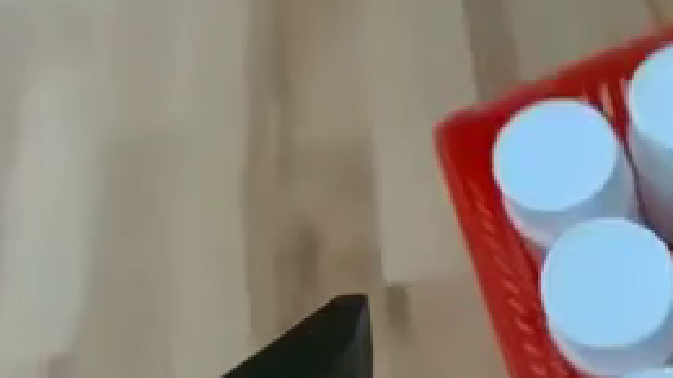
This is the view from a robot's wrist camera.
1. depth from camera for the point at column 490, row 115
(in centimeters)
That's 26 centimeters.
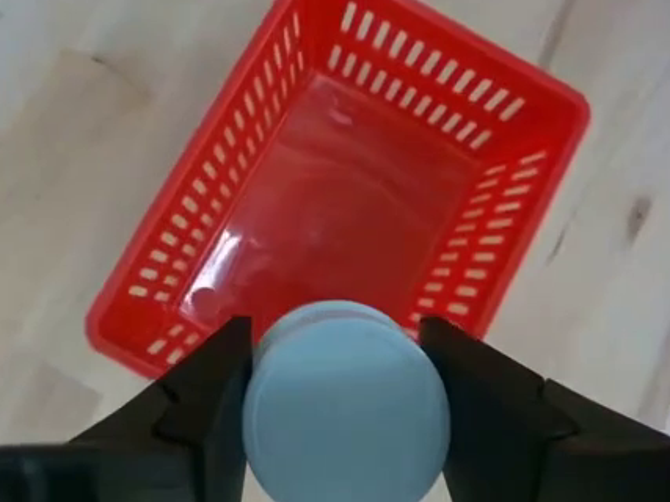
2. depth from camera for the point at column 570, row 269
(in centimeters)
That's 24 centimeters.
